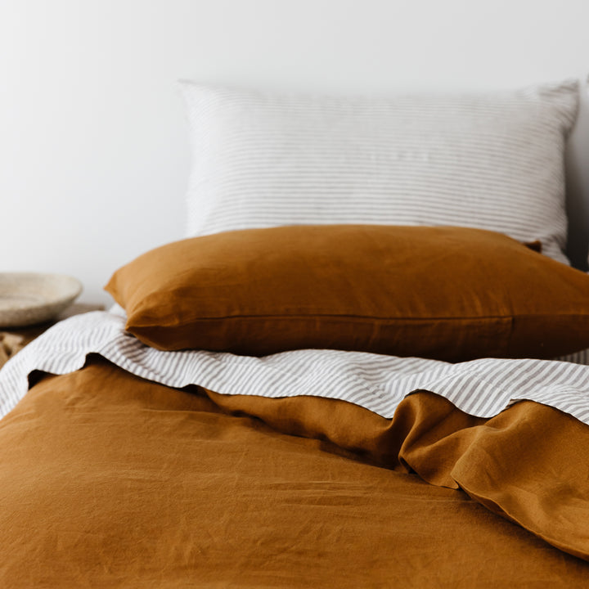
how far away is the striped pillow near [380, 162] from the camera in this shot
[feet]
roughly 6.3 feet
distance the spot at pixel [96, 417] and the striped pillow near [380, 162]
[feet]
roughly 2.5 feet
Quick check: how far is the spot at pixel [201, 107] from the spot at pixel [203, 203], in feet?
roughly 0.7 feet
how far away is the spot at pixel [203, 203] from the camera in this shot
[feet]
roughly 6.5 feet
